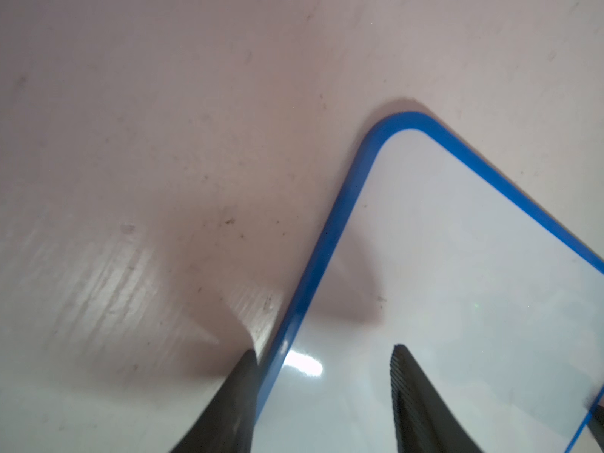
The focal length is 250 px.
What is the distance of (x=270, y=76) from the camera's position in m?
0.075

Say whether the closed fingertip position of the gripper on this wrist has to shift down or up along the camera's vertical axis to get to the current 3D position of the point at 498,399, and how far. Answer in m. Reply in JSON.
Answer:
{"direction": "down", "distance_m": 0.054}

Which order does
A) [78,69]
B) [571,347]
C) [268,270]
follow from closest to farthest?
[78,69] < [268,270] < [571,347]

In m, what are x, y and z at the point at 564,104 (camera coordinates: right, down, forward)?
(0.123, -0.053, 0.111)

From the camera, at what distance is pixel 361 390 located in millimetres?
118

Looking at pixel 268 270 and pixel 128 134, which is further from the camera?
pixel 268 270

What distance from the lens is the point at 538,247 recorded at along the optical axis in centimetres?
13.1

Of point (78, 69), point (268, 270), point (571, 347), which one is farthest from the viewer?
point (571, 347)

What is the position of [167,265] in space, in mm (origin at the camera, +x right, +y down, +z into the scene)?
(-41, 11, 80)

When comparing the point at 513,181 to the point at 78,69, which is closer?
the point at 78,69

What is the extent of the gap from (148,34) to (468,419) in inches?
8.91

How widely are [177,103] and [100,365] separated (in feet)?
0.253

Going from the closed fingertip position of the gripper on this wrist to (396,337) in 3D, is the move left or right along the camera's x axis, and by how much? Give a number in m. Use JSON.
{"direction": "right", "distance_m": 0.039}

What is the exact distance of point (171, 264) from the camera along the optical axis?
8.0cm

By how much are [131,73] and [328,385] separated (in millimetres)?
124

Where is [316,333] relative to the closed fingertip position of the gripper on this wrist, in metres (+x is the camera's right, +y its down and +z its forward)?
(0.001, -0.009, 0.007)

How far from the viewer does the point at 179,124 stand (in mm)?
72

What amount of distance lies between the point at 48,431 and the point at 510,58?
0.201 m

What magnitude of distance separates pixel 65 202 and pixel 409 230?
0.365ft

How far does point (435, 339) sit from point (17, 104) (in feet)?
0.547

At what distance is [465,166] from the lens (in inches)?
4.06

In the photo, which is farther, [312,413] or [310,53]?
[312,413]

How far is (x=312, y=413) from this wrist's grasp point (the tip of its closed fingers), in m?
0.032

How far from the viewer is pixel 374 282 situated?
0.343 feet

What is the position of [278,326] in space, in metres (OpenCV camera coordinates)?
(-0.009, 0.035, 0.096)

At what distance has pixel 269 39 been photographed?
0.237 feet

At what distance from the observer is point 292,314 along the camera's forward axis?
0.096 metres
